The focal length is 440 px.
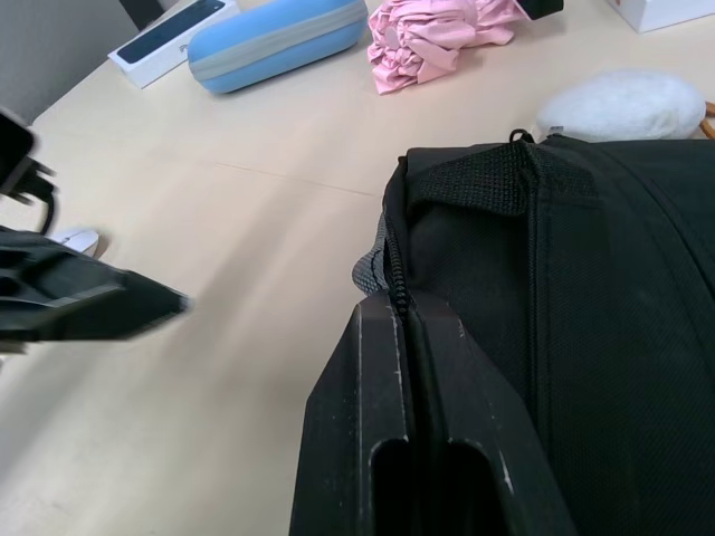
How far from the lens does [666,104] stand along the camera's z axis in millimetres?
241

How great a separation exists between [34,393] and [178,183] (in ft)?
0.649

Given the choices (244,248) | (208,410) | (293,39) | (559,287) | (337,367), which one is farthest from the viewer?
(293,39)

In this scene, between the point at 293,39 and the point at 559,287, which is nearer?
the point at 559,287

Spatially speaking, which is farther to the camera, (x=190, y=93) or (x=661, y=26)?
(x=190, y=93)

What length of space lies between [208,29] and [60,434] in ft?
1.281

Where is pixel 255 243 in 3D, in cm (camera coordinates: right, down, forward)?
(-7.2, -1.5, 31.4)

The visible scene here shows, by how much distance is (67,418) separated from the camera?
263 mm

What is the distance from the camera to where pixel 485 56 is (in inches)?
15.16

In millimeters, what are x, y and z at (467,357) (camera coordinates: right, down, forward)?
(17, 14, 67)

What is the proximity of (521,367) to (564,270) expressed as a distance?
0.024 meters

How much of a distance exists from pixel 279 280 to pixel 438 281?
18.8 cm

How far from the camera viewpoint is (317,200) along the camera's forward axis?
325 mm

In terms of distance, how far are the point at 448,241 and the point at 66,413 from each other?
0.270m

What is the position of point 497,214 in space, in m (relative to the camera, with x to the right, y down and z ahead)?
(0.034, -0.012, 0.106)

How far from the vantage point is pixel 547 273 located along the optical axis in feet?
0.311

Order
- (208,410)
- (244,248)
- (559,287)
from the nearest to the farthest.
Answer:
1. (559,287)
2. (208,410)
3. (244,248)

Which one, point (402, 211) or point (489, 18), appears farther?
point (489, 18)

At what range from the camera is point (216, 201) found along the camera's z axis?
360 mm

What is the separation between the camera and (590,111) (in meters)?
0.253

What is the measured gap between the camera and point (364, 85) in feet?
1.343

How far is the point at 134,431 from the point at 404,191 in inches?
8.48

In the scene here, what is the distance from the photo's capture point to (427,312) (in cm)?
7.8
